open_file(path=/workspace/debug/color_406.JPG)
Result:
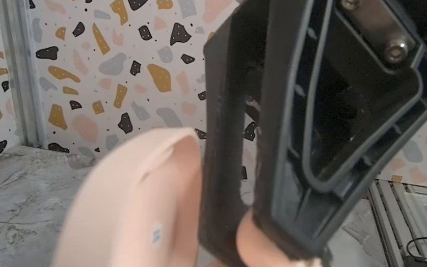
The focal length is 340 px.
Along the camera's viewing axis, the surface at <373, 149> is 92 millimeters out.
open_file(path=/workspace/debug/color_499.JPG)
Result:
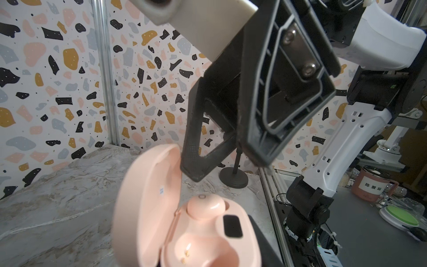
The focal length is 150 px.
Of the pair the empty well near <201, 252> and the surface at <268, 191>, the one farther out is the surface at <268, 191>.
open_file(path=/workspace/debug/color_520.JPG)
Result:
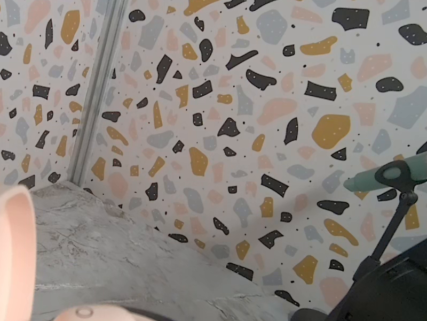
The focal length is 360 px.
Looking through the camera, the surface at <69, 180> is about 865 millimeters away.
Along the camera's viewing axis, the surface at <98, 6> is 741 millimeters out.
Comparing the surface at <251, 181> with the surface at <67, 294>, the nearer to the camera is the surface at <67, 294>.
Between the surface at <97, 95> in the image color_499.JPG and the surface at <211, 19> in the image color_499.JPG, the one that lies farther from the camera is the surface at <97, 95> in the image color_499.JPG.
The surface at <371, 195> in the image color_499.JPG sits 560 millimeters from the camera.
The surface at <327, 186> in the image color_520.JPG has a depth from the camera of 772 millimeters.
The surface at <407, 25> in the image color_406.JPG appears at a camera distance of 97 millimeters.
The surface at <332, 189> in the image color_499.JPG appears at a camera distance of 322 millimeters.
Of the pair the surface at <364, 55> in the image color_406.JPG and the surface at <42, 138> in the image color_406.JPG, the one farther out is the surface at <42, 138> in the image color_406.JPG.
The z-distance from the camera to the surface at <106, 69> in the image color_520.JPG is 812 millimeters.
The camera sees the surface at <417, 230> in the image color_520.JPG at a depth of 757 millimeters.
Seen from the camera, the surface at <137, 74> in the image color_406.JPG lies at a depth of 728 millimeters.
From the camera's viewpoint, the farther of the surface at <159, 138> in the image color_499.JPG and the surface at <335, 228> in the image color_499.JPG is the surface at <159, 138> in the image color_499.JPG.
